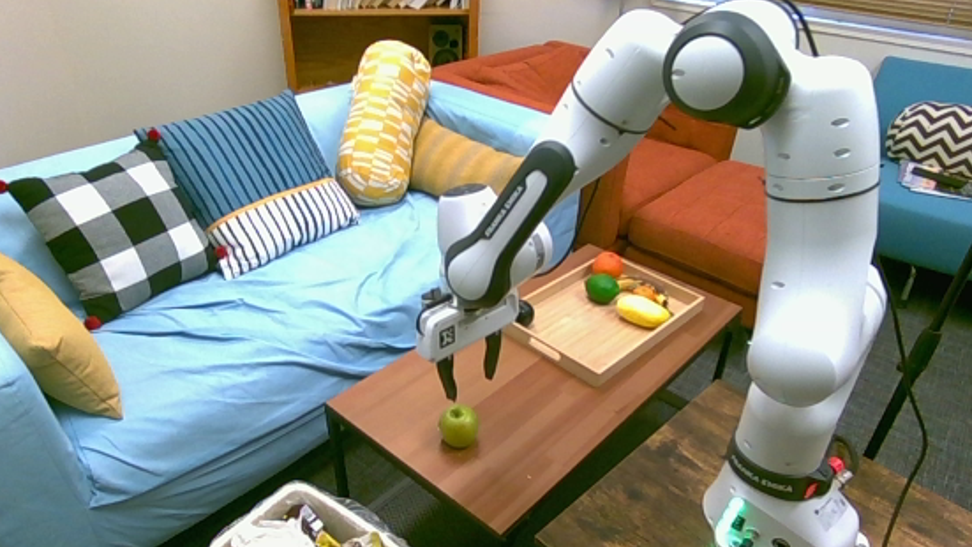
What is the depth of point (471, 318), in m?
1.112
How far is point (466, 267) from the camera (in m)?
0.918
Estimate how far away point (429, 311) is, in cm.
105.8
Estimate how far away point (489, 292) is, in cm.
92.2
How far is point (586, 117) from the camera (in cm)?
80.9
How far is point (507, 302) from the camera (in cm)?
115.9
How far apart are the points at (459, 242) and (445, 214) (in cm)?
10.6
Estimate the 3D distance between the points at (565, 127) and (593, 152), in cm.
4.4
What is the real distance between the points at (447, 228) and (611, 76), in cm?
33.9
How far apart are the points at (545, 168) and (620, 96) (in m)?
0.114
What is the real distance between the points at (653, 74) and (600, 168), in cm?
12.3
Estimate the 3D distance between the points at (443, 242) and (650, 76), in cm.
39.1
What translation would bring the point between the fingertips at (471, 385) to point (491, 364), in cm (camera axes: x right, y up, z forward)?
3.3, 3.6, 0.5
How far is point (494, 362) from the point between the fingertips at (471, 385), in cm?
5.5
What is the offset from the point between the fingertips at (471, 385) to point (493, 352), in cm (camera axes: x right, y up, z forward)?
3.6, 5.7, -0.8
